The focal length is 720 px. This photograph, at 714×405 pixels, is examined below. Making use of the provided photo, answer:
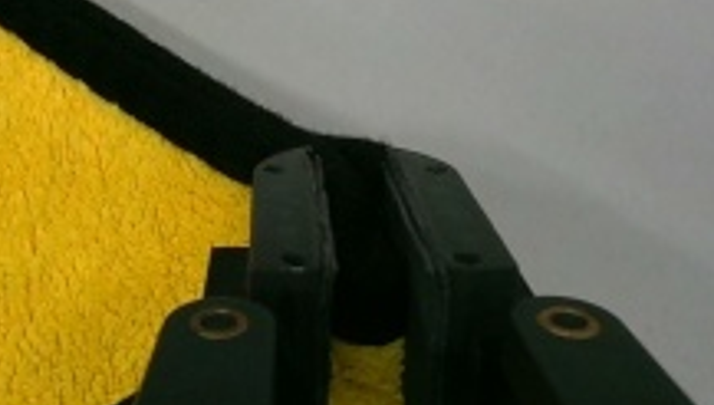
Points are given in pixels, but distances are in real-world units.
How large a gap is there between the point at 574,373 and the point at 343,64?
0.305 ft

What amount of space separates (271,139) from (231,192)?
0.011 metres

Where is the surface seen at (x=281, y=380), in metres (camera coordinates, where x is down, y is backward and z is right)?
(0.018, -0.075, -0.008)

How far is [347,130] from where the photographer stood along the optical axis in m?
0.138

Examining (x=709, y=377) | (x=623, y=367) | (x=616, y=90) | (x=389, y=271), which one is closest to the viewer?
(x=623, y=367)

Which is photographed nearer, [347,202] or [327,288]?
[327,288]

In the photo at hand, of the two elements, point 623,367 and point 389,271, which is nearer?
point 623,367

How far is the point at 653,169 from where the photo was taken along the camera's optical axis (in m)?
0.128

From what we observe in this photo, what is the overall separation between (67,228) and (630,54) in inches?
4.14

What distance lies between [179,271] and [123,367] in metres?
0.015

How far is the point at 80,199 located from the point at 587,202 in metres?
0.085

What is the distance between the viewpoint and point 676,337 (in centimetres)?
11.7

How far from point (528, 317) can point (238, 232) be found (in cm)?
4.9

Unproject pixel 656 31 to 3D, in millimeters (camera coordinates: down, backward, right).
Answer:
(-32, -139, 56)

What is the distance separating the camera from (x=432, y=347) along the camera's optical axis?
77 millimetres

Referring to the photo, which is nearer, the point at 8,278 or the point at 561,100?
the point at 8,278

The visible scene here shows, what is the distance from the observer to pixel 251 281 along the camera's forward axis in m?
0.073

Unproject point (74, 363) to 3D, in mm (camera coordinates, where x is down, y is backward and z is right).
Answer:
(22, -97, -39)

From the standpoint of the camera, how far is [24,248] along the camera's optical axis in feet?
0.354

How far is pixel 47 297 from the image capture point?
0.102 metres

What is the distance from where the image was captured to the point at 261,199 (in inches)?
3.40

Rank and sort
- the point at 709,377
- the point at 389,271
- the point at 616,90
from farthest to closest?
the point at 616,90, the point at 709,377, the point at 389,271

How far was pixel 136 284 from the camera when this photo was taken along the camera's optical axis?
10.2 centimetres
